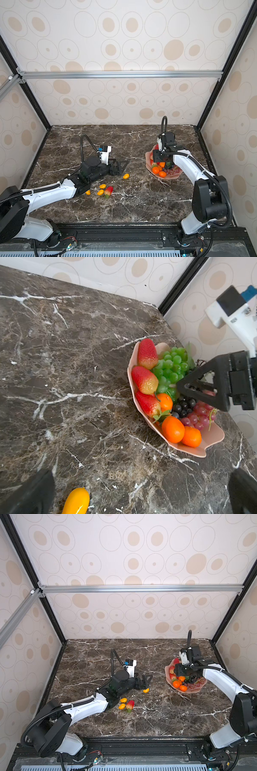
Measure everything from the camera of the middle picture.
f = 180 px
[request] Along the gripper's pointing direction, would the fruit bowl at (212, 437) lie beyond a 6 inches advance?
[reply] yes
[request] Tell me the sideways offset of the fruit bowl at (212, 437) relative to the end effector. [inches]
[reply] 5.9 to the right
